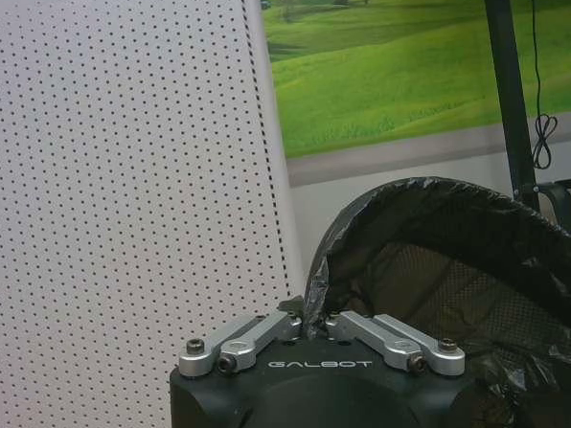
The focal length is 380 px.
the bin at pixel [441, 263] camera depth: 286 millimeters
depth at the surface at [83, 349]: 585 millimeters
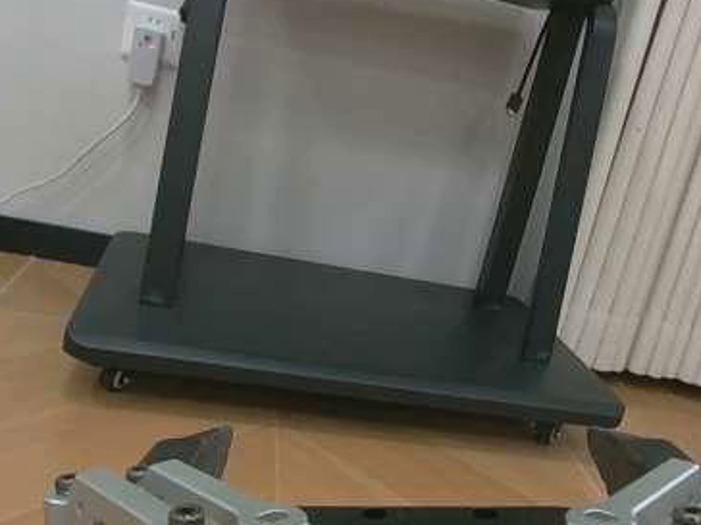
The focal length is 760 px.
the surface at [4, 106] camera depth: 1197 millimeters
depth at the surface at [653, 400]: 1250 millimeters
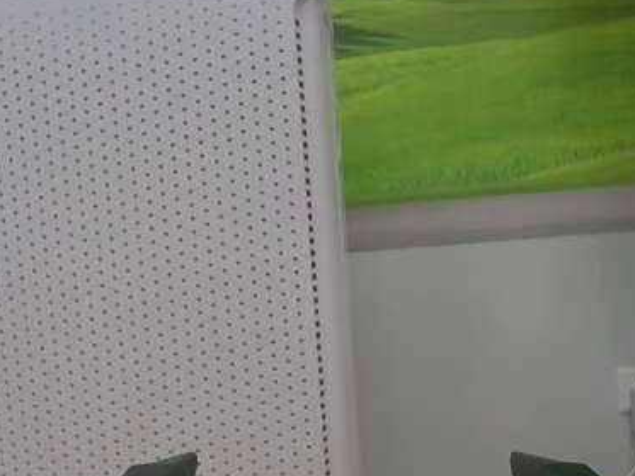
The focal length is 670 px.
the box at pixel [116, 318] camera depth: 817 millimeters
depth at the surface at [496, 396]: 1275 millimeters
